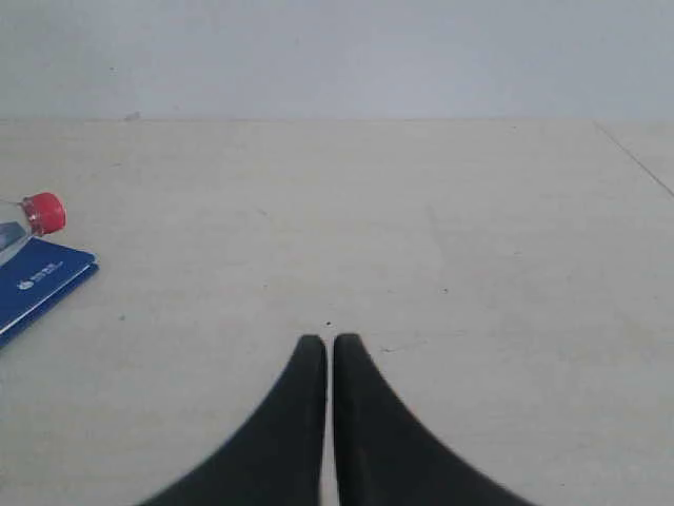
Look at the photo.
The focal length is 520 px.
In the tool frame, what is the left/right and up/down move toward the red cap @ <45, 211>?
Shift 22.5 centimetres to the left and 5.7 centimetres down.
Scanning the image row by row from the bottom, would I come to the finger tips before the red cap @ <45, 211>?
Yes.
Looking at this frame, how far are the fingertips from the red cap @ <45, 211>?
37.4 centimetres, roughly.
